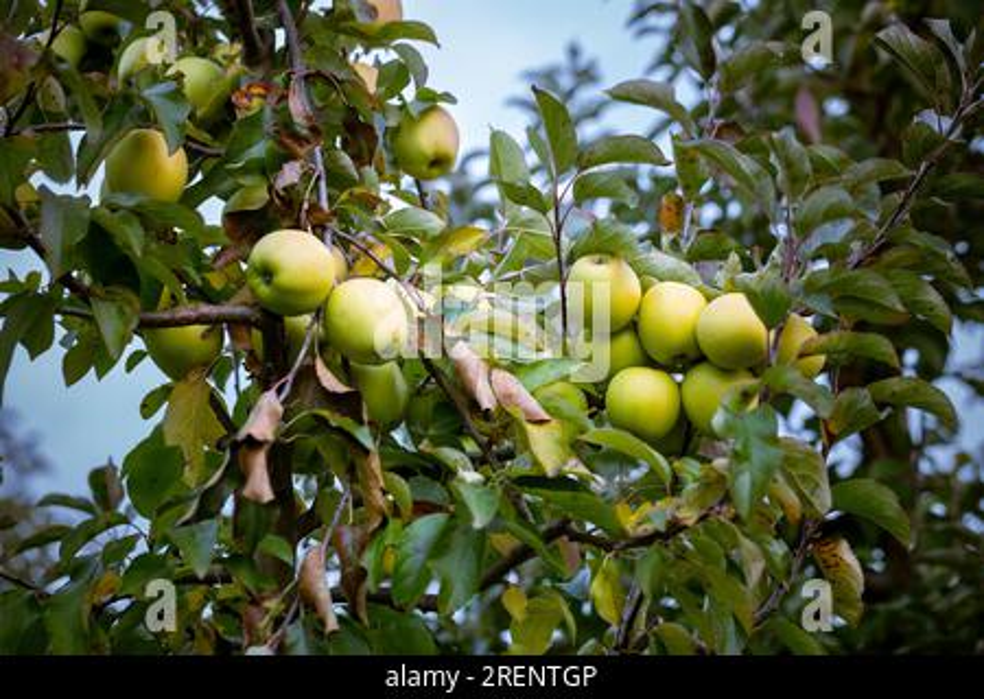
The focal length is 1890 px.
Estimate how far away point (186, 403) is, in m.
1.788
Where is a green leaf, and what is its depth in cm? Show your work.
Location: (751, 455)
Edge pixels: (746, 518), (757, 407)
Apparent span = sqrt((757 - 746)^2 + (518 - 407)^2) = 112 px
Real span ≈ 9.1 cm
Depth = focal length * real span / apparent span = 1890 * 9.1 / 112 = 153.6 cm
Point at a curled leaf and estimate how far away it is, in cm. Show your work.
Location: (318, 588)
Edge pixels: (309, 551), (329, 632)
Apparent span = sqrt((329 - 309)^2 + (632 - 551)^2) = 83 px
Real span ≈ 6.9 cm
Depth = focal length * real span / apparent span = 1890 * 6.9 / 83 = 157.1 cm
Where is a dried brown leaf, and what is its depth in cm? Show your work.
Location: (473, 376)
Edge pixels: (455, 344), (493, 409)
Apparent span = sqrt((493 - 455)^2 + (409 - 344)^2) = 75 px
Real span ≈ 6.5 cm
Depth = focal length * real span / apparent span = 1890 * 6.5 / 75 = 163.8 cm
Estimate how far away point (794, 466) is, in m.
1.651
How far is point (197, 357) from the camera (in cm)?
180.4
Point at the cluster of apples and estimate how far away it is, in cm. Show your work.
Location: (678, 350)
Edge pixels: (587, 315), (814, 376)
Apparent span = sqrt((814 - 587)^2 + (376 - 315)^2) = 235 px
Real span ≈ 21.9 cm
Depth = focal length * real span / apparent span = 1890 * 21.9 / 235 = 176.1 cm
